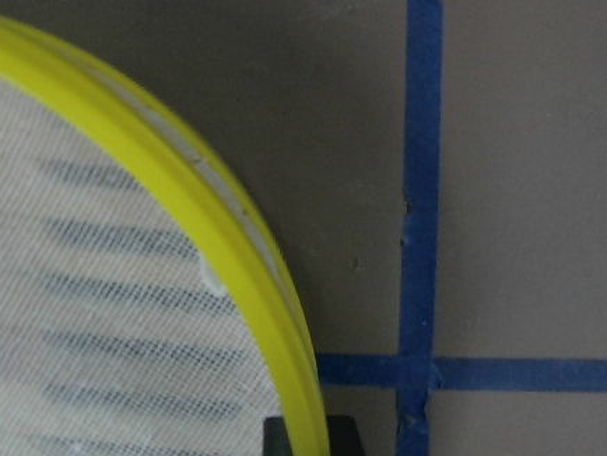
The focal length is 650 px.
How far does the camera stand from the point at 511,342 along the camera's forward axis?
19.3 centimetres

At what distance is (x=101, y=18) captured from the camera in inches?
7.06

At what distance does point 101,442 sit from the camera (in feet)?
0.533

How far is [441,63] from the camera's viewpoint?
0.182 metres

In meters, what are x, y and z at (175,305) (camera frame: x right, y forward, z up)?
(-0.031, 0.156, -0.019)

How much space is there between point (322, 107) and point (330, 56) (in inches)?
0.55

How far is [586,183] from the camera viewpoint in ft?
0.614

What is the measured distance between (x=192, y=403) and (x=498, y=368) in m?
0.091

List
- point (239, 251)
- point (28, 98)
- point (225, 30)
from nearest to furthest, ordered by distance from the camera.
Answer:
point (239, 251) → point (28, 98) → point (225, 30)

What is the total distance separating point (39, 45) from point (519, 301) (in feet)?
0.473

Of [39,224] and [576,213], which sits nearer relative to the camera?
[39,224]

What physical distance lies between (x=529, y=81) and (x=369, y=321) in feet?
0.263

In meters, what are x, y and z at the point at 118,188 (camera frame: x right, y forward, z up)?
(-0.043, 0.150, 0.009)

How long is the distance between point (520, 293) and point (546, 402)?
0.111 ft

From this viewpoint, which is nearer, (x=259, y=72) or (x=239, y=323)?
(x=239, y=323)

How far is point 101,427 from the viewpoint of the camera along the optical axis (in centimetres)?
16.2

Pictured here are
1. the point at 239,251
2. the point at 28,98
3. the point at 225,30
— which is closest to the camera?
the point at 239,251

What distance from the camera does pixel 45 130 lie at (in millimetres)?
147

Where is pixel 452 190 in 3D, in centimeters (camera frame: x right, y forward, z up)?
(4.2, 18.7, 1.0)

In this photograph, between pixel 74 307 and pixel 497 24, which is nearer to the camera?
pixel 74 307

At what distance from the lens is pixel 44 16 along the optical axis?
0.179m

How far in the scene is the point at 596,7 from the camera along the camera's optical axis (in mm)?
181

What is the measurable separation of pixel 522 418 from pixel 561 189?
68 mm
